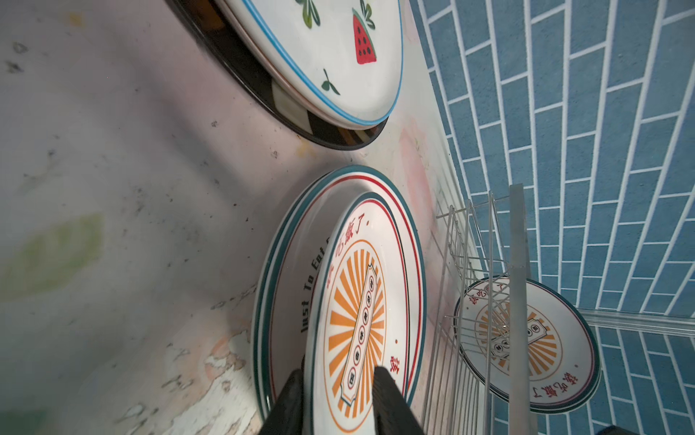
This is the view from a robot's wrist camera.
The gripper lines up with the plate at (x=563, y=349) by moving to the right.
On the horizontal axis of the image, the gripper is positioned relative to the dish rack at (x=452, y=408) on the left.
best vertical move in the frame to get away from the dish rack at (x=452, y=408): up
